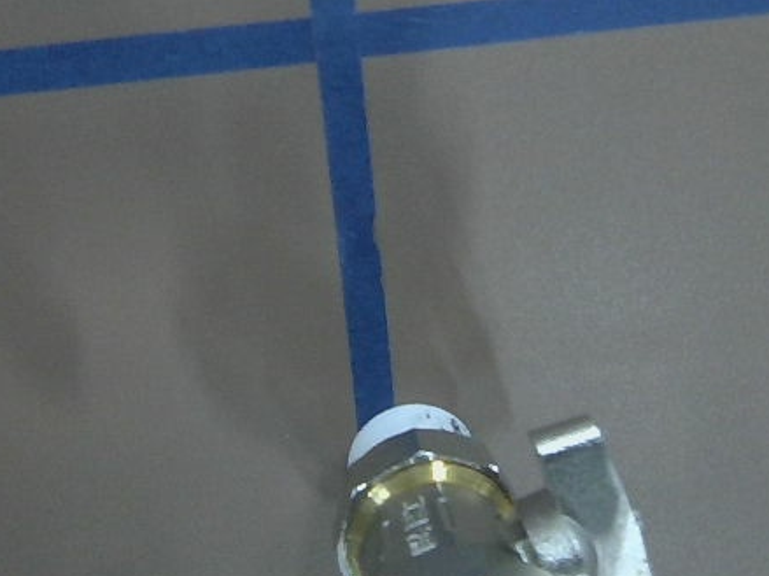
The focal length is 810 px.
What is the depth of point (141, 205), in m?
0.189
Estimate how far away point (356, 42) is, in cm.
18.4
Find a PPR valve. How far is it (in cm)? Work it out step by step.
Pixel: (437, 540)
Opposite edges: (344, 509), (631, 509)
Size in pixels = 631 − 344 = 287 px
Physical size ≈ 5.8 cm
Distance = focal length × physical size ÷ size in pixels = 810 × 5.8 ÷ 287 = 16.4 cm
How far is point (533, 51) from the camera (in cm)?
18.8
